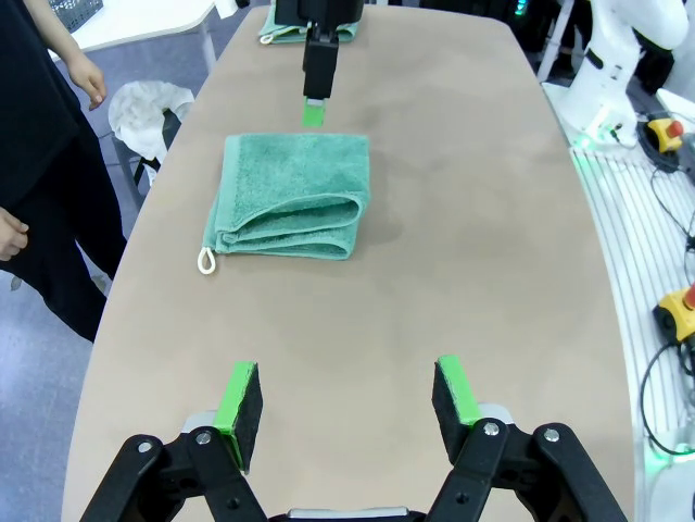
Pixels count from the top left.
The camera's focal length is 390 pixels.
**Of the surface at (161, 400) and the white bag @ (147, 109), is the latter farther from the camera?**
yes

**More than 0.72 meters between the camera and the surface at (439, 137)?**
no

**At what distance from the camera does the surface at (430, 288) appear? Report lengths in m.**
Approximately 0.409 meters.

**The surface at (161, 400) and the surface at (373, 398): distance? Report lengths in m.**
Roughly 0.208 meters.

**Are the camera and the surface at (83, 506) separated by more than 0.13 meters?**
yes

**What is the direct line distance between the surface at (439, 137) and the surface at (83, 506)? Report lengths in m.**
Roughly 0.633 meters.

**distance camera the surface at (373, 398)
Report lengths in m.**
0.352 meters from the camera.

**What's the depth to the surface at (484, 240)? Report lengths in m.**
0.440 meters.

